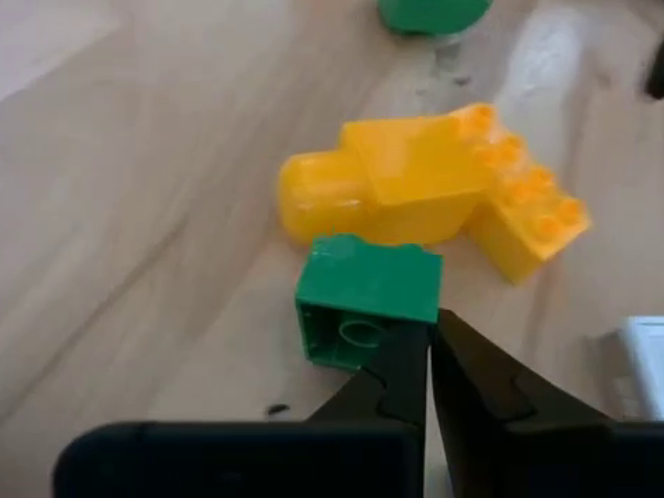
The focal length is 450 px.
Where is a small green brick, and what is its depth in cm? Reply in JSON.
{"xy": [368, 288], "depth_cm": 10.1}
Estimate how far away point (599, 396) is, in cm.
14.5
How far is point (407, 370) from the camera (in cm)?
7.2
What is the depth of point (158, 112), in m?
0.151
